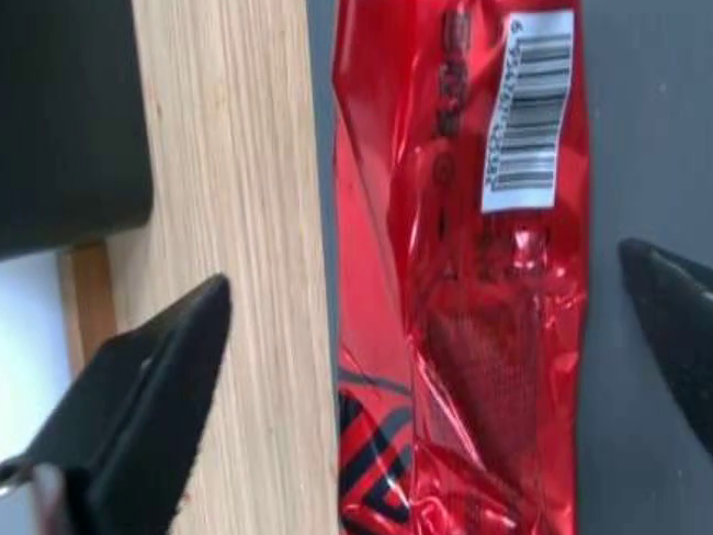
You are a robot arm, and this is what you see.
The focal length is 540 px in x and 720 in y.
By my estimate, the spot at (710,301) is 10 centimetres from the camera.
Looking through the camera, the spot at (622,387) is about 15 centimetres away.
Depth comparison of the spot at (705,59) and the spot at (235,399): the farther is the spot at (235,399).
The actual distance between the spot at (624,402) and the spot at (235,399) is close to 19 centimetres.
The spot at (705,59) lies at a distance from the spot at (695,408) of about 7 centimetres.
The scene depth at the spot at (695,408) is 10 centimetres.
Comparing the spot at (698,296) with the spot at (624,402), the nearer to the camera is the spot at (698,296).
